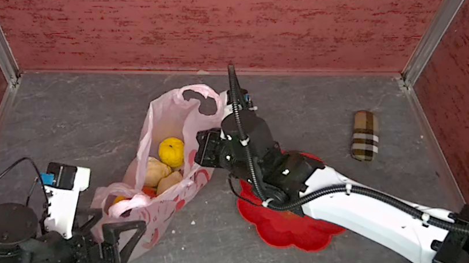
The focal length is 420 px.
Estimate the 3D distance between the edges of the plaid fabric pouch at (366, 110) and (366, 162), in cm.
15.6
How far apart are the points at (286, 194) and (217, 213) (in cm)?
37.9
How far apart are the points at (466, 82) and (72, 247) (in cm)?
99.8
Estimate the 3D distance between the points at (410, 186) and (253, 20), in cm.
57.4
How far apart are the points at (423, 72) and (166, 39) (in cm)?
76.0
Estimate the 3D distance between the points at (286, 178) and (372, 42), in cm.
75.1
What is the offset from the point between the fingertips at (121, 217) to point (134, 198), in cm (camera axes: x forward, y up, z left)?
-3.9, 3.6, -2.6
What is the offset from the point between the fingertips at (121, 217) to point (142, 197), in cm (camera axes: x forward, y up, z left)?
-3.5, 3.7, -3.6
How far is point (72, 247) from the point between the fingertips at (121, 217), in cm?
10.6
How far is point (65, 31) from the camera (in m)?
1.161
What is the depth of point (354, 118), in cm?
111.8
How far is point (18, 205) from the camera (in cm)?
46.1
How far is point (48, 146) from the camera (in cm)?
107.6
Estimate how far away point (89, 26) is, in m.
1.140
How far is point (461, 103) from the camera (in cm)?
105.5
